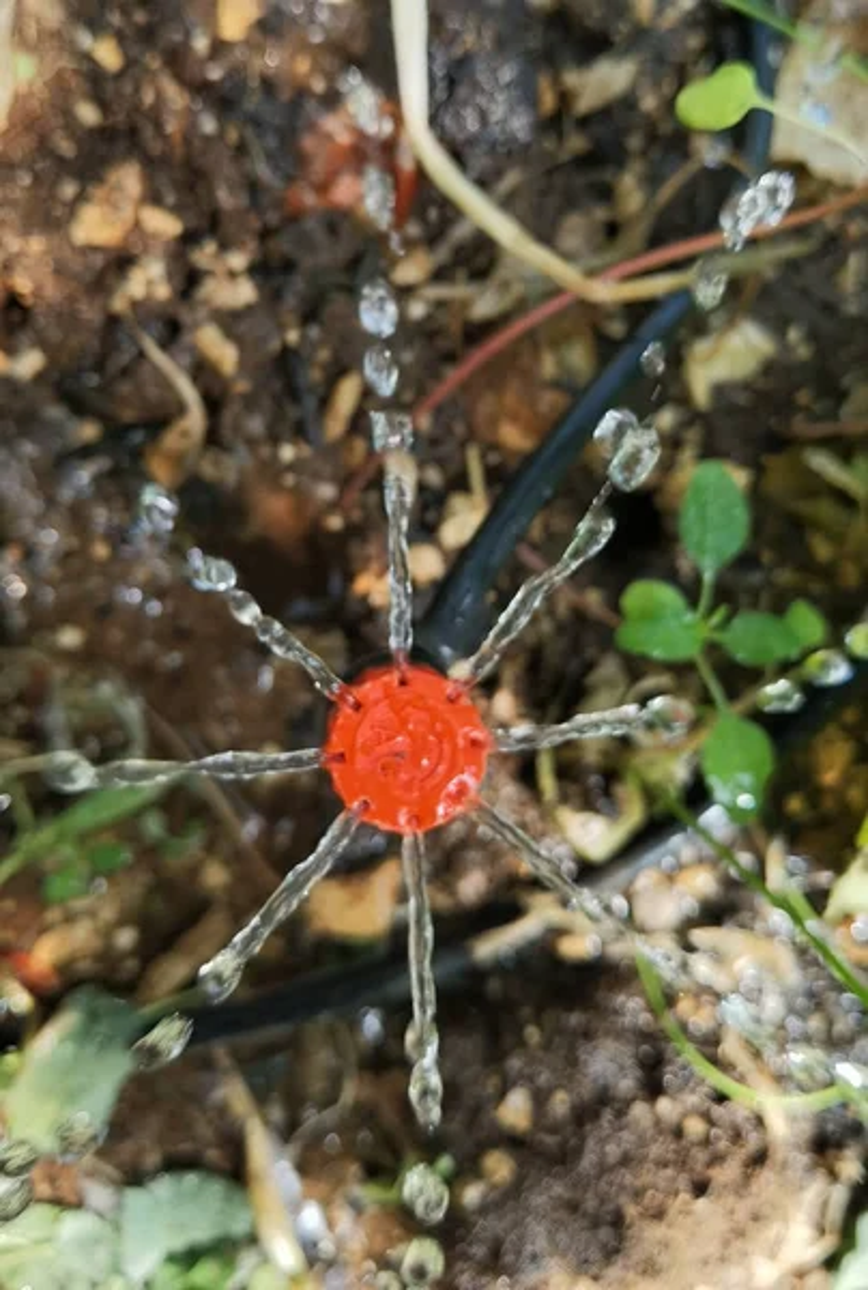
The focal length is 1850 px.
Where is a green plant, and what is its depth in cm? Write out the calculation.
Pixel: (720, 633)
Endpoints: (695, 474), (746, 818)
Apparent span = sqrt((746 - 695)**2 + (818 - 474)**2) = 348 px
Real span ~ 5.2 cm
Depth = focal length * real span / apparent span = 1850 * 5.2 / 348 = 27.6 cm
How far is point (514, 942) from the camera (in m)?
0.29
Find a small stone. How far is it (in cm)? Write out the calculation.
Pixel: (108, 209)
Endpoints: (82, 246), (138, 164)
Apparent span = sqrt((138 - 82)**2 + (246 - 164)**2) = 99 px
Real span ~ 1.6 cm
Depth = focal length * real span / apparent span = 1850 * 1.6 / 99 = 29.9 cm
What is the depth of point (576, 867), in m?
0.29
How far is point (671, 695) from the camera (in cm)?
29.9
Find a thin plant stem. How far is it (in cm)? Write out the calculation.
Pixel: (720, 1076)
Endpoints: (637, 970), (815, 1112)
Apparent span = sqrt((815 - 637)**2 + (1112 - 970)**2) = 228 px
Real span ~ 3.4 cm
Depth = focal length * real span / apparent span = 1850 * 3.4 / 228 = 27.6 cm
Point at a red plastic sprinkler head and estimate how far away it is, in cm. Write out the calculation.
Pixel: (407, 749)
Endpoints: (370, 669), (443, 822)
Apparent span = sqrt((443 - 370)**2 + (822 - 669)**2) = 170 px
Real span ~ 2.4 cm
Depth = focal length * real span / apparent span = 1850 * 2.4 / 170 = 26.1 cm
